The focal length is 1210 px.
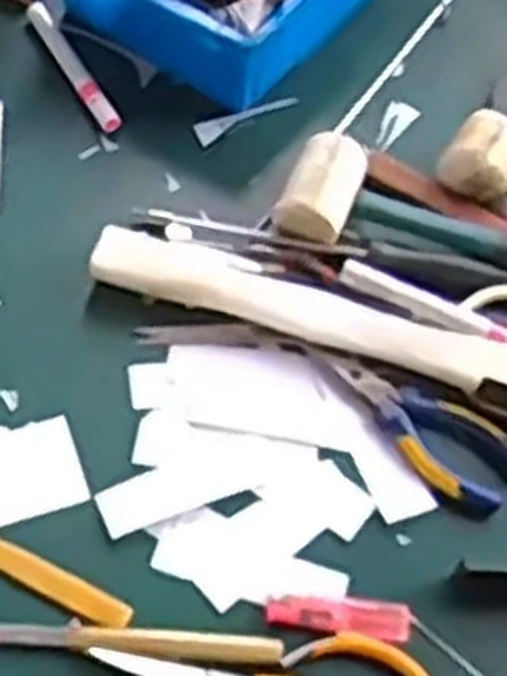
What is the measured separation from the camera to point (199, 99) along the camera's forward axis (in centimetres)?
92.6

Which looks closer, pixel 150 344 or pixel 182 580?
pixel 182 580

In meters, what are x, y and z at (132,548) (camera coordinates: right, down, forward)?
(-0.072, 0.123, 0.731)

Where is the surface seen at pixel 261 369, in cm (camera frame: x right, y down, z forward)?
(0.4, 2.0, 80.0)

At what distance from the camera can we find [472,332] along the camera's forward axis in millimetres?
808

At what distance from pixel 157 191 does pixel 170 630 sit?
12.58 inches

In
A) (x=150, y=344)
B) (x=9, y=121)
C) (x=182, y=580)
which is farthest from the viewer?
(x=9, y=121)

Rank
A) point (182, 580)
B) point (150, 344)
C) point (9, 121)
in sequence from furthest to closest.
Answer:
1. point (9, 121)
2. point (150, 344)
3. point (182, 580)

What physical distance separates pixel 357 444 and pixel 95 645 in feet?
0.67

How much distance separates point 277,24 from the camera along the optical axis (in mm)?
873

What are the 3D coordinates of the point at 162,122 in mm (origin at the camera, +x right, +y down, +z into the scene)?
(-69, -165, 918)

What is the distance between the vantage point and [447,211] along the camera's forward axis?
0.86 m

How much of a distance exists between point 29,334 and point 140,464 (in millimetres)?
119

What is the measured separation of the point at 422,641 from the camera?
28.13 inches

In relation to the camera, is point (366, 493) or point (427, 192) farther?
point (427, 192)

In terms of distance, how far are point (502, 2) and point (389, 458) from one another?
42.2 cm

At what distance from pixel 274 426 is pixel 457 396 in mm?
118

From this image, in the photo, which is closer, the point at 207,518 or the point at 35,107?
the point at 207,518

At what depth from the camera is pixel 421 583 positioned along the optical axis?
28.71 inches

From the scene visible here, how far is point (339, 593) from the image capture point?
28.55 inches

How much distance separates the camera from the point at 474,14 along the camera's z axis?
3.233ft

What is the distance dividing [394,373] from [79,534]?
225 millimetres

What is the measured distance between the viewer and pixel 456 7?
3.290 feet
